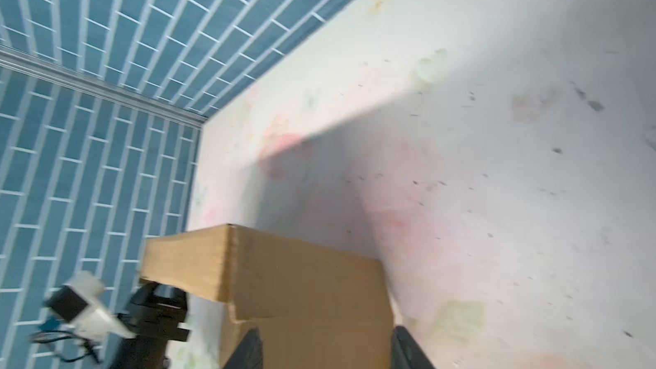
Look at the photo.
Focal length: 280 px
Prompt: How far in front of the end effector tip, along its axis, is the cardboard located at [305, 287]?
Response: Around 8.9 centimeters to go.

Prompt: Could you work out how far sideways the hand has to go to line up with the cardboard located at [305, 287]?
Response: 1.0 centimeters to the left or so.

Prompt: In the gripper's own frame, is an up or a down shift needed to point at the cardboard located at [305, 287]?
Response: Move the gripper down.

